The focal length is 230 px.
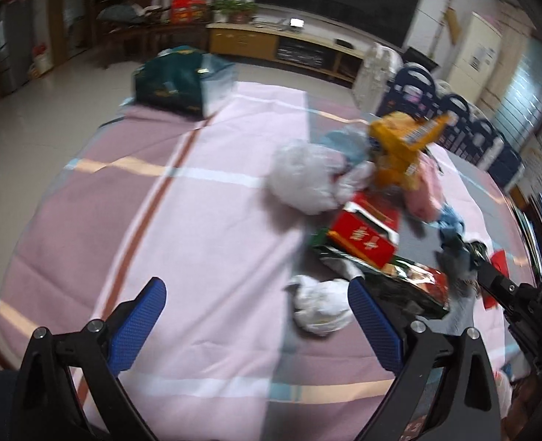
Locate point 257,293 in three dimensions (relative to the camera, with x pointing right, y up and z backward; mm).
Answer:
(-10, -56, -167)

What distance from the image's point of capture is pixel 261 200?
221 millimetres

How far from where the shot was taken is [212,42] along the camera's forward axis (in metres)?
1.564

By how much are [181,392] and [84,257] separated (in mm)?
139

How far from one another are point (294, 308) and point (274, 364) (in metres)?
0.047

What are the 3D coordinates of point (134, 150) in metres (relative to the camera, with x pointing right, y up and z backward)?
(-0.164, 0.084, -0.229)

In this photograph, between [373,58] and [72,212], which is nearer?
[72,212]

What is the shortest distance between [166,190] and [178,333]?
0.136 meters

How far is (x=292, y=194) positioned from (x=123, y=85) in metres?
1.991

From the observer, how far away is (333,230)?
0.175 meters

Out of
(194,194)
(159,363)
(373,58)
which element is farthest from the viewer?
(373,58)

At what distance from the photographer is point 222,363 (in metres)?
0.130

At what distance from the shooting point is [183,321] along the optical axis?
14.2cm

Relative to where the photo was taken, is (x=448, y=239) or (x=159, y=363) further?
(x=448, y=239)

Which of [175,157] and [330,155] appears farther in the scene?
[175,157]

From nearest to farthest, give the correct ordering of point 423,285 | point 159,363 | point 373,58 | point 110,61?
point 159,363
point 423,285
point 373,58
point 110,61

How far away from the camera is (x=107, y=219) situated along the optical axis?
0.173 metres

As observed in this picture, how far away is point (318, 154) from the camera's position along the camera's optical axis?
182 millimetres

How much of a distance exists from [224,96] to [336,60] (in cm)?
202.1

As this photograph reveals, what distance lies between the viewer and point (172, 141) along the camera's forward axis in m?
0.249

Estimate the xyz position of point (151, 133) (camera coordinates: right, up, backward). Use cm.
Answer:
(-15.6, 11.4, -25.2)

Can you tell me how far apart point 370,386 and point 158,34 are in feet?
8.578

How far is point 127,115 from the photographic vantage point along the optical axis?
0.885 feet
